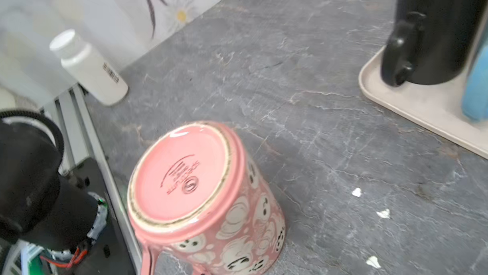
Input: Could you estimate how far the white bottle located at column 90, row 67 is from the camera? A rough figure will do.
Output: Approximately 41 centimeters
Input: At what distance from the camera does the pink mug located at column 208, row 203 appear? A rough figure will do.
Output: Approximately 16 centimeters
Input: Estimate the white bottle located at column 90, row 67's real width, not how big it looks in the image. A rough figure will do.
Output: Approximately 5 centimeters
